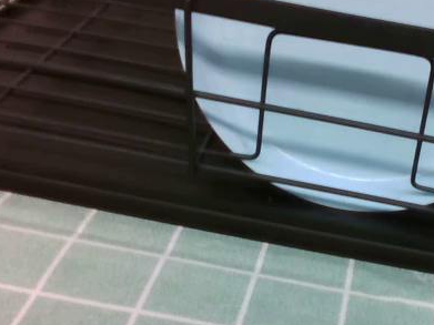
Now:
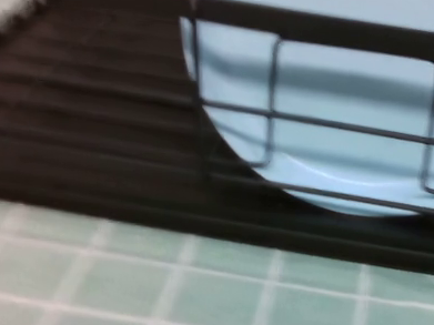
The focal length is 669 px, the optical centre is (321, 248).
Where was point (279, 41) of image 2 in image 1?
[273, 34]
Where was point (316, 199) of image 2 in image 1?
[305, 192]
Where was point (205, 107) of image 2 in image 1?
[197, 98]
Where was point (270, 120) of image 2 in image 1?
[262, 113]
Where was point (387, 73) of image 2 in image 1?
[378, 68]
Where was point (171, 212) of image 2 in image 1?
[158, 202]
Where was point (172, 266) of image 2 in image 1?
[158, 256]
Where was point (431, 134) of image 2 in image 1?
[422, 131]
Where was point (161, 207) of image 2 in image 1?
[148, 197]
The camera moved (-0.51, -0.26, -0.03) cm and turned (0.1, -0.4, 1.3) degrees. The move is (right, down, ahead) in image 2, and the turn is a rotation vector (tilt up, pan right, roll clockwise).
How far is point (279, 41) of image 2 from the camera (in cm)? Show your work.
Match in image 1: (273, 34)
Lens distortion: small
Without the rotation = (273, 34) rotated by (-0.1, 0.4, -1.3) degrees = (273, 36)
Disparity in x = 273 - 279 = -6 px, too small to triangulate
Depth ≈ 35.4 cm
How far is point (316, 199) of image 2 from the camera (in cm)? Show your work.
Match in image 1: (305, 192)
Lens distortion: small
Without the rotation = (305, 192) rotated by (-0.1, 0.4, -1.3) degrees = (308, 194)
Disparity in x = 308 - 316 = -8 px, too small to triangulate
Depth ≈ 38.7 cm
